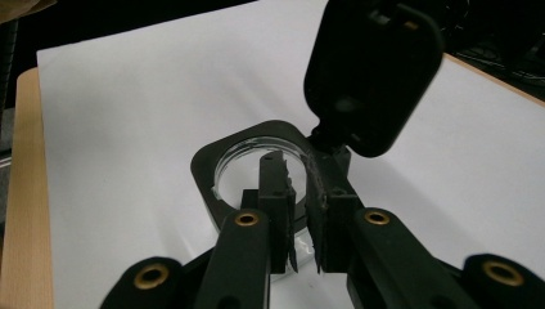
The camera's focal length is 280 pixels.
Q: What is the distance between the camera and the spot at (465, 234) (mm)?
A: 221mm
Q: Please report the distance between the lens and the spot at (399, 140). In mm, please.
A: 289mm
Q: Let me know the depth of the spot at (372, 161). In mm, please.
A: 271mm
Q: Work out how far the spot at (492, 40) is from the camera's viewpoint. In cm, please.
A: 157.3cm
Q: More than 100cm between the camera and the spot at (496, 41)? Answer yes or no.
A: yes
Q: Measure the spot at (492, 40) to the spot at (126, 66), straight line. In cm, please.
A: 194.9cm
